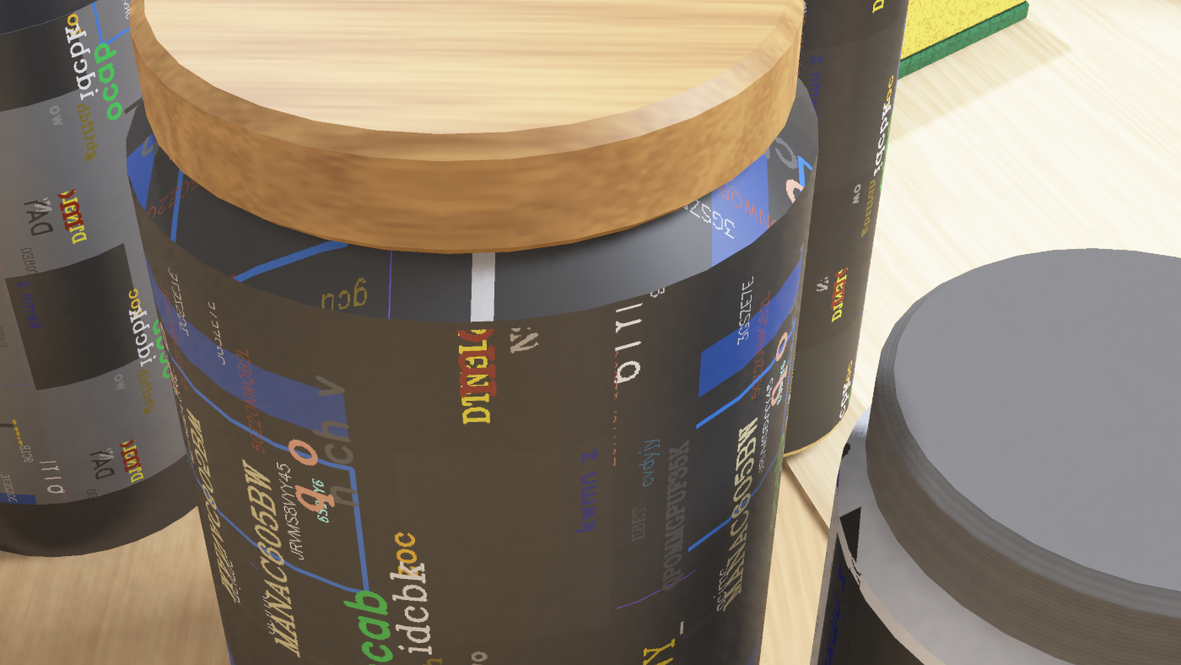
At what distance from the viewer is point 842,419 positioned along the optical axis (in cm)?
33.9

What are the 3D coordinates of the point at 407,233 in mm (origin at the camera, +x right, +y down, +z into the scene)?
(-19, -10, 162)

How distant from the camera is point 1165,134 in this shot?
444 mm

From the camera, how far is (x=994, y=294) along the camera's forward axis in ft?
0.669

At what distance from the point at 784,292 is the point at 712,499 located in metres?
0.029

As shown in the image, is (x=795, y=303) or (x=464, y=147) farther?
(x=795, y=303)

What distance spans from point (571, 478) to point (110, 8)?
130 millimetres

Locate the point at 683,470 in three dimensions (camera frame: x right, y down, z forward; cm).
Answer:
(1.2, 1.7, 19.0)

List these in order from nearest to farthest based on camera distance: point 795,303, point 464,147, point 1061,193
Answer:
1. point 464,147
2. point 795,303
3. point 1061,193

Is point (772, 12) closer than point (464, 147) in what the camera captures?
No

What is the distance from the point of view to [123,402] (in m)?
0.296

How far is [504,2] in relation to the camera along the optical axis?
0.590ft

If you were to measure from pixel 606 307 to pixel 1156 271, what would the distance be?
3.36 inches

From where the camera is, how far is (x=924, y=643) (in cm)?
18.2

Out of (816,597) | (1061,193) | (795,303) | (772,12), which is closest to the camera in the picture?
(772,12)

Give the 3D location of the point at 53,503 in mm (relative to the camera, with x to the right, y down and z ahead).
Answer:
(-106, 34, 304)

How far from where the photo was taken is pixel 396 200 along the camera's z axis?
0.160 m

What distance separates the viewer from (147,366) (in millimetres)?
296

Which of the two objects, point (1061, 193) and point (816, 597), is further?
point (1061, 193)

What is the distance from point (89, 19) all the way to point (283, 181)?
0.110 meters

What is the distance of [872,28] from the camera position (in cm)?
27.2

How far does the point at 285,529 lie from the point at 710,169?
0.071 m
